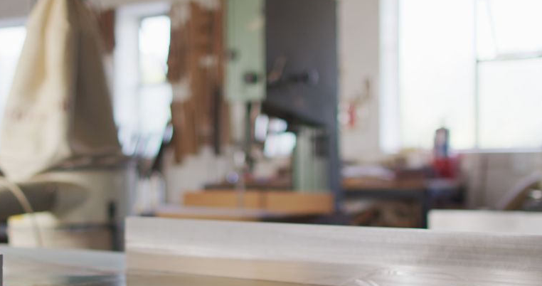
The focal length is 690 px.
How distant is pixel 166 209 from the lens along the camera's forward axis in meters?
2.89

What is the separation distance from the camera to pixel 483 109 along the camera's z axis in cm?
565

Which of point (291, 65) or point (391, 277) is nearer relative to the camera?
point (391, 277)

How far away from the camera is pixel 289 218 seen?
2651 mm

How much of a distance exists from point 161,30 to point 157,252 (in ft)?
20.7

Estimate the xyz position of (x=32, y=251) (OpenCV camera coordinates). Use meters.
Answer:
(-0.48, 0.22, 1.37)

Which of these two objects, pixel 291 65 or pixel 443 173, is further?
pixel 443 173

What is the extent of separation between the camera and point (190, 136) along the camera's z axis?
659cm

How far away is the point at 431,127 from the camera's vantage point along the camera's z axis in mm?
5844

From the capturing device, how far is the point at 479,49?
5662mm

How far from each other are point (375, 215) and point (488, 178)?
186cm

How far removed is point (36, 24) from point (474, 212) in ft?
5.07

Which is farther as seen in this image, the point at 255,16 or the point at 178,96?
the point at 178,96

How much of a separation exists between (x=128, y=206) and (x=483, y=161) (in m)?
3.91

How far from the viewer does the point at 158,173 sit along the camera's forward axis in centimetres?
657

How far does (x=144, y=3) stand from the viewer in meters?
7.05

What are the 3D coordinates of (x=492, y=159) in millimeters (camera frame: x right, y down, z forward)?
(1801, 130, 5571)

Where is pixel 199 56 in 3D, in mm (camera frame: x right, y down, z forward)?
(-687, -829, 6611)

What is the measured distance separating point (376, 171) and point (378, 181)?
37 centimetres

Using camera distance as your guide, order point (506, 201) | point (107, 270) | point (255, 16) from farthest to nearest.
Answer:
point (506, 201)
point (255, 16)
point (107, 270)

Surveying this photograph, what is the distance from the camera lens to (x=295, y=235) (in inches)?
41.5

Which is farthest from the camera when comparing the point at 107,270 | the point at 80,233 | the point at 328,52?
the point at 328,52

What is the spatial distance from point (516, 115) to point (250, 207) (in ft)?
10.8
